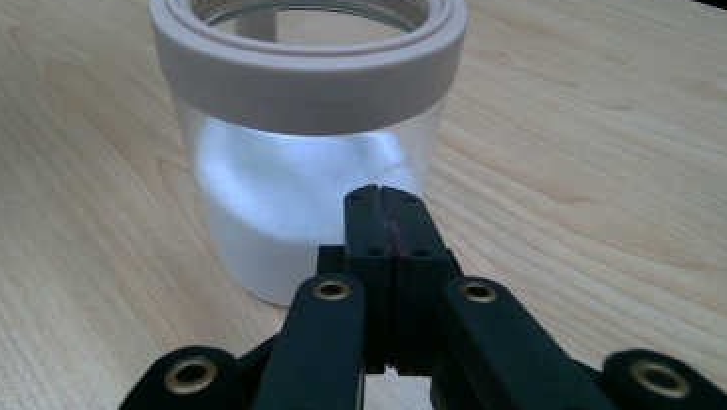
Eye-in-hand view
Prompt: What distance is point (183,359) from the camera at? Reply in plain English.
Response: I'd estimate 59 mm.

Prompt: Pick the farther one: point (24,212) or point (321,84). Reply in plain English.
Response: The more distant is point (24,212).

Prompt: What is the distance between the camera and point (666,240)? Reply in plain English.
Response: Maybe 186 mm.

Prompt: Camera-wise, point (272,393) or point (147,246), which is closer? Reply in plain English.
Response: Point (272,393).

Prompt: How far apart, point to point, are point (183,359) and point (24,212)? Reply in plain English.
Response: That's roughly 155 mm.

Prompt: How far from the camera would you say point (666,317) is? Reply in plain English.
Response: That's 159 mm.

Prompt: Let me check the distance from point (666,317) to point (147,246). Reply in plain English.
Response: Roughly 193 mm in a straight line.

